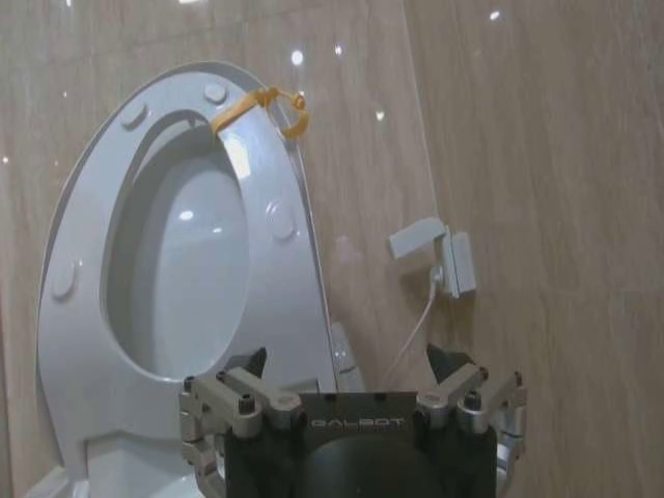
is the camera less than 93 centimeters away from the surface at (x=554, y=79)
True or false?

true

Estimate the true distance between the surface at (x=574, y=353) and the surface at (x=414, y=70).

62 centimeters

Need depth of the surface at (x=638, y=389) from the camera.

32 centimeters

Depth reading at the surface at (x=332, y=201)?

81 centimeters

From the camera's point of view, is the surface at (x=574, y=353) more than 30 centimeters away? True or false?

true

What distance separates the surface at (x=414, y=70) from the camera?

84 centimeters

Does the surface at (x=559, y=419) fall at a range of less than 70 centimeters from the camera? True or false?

true

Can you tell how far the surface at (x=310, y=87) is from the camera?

84 centimeters

